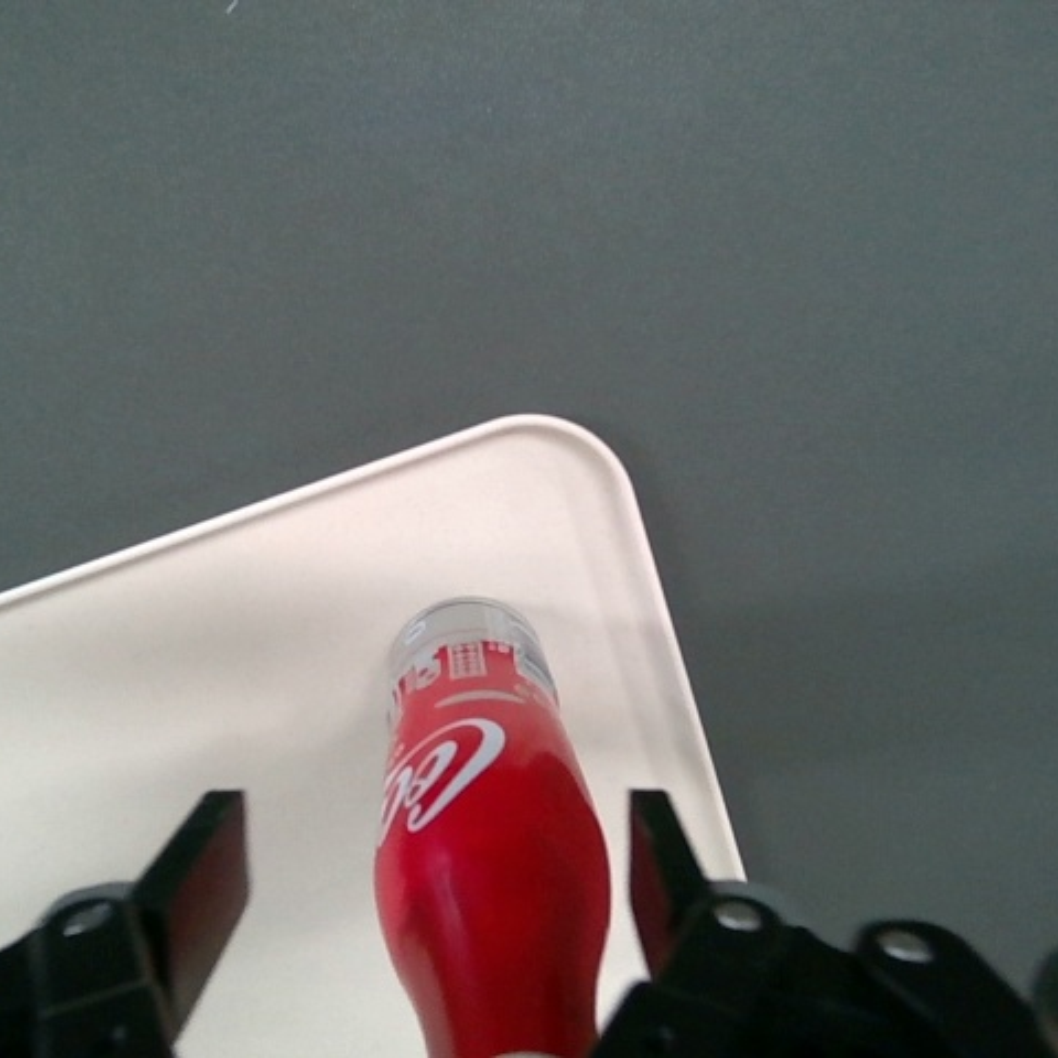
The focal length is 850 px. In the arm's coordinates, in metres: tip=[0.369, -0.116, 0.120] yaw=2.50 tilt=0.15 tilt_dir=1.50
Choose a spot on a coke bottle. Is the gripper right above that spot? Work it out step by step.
Coke bottle: pixel (488, 871)
Where the gripper would land: (426, 822)
Offset right in the picture: about 0.010 m
Offset up in the picture: about 0.002 m
Picture right, in the arm's axes = (cos(yaw), sin(yaw)) = (cos(2.50), sin(2.50)) = (-0.801, 0.598)
Picture up, in the arm's axes = (-sin(yaw), cos(yaw)) = (-0.598, -0.801)
Move = offset right * picture right + offset up * picture up = 0.010 * (-0.801, 0.598) + 0.002 * (-0.598, -0.801) = (-0.009, 0.004) m
Goal = tip + move = (0.369, -0.116) + (-0.009, 0.004) = (0.360, -0.112) m
Distance to move = sqrt((-0.009)^2 + 0.004^2) = 0.010 m
Lined up (within 0.02 m)? 0.010 < 0.02, so yes
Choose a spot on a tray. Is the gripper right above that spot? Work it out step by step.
Tray: pixel (98, 686)
Where the gripper would land: (426, 822)
Offset right in the picture: about -0.105 m
Offset up in the picture: about -0.025 m, after correcting for the viewing angle (in raw pixels, the point is above the landing spot)
Picture right, in the arm's axes = (cos(yaw), sin(yaw)) = (cos(2.50), sin(2.50)) = (-0.801, 0.598)
Picture up, in the arm's axes = (-sin(yaw), cos(yaw)) = (-0.598, -0.801)
Move = offset right * picture right + offset up * picture up = -0.105 * (-0.801, 0.598) + (-0.025) * (-0.598, -0.801) = (0.099, -0.043) m
Goal = tip + move = (0.369, -0.116) + (0.099, -0.043) = (0.468, -0.159) m
Distance to move = sqrt(0.099^2 + (-0.043)^2) = 0.108 m
Lined up (within 0.02 m)? 0.108 >= 0.02, so no
